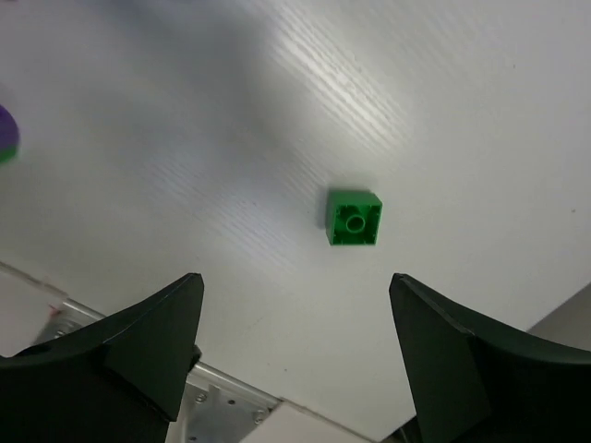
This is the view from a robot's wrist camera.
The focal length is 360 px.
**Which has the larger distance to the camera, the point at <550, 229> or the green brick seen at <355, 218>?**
the point at <550, 229>

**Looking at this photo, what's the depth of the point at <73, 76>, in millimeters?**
197 millimeters

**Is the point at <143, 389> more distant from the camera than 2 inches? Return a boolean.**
true

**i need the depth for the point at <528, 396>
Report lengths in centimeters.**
6.1 centimeters

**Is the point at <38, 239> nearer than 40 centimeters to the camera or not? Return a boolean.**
true

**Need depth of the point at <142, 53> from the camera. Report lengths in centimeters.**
19.6 centimeters

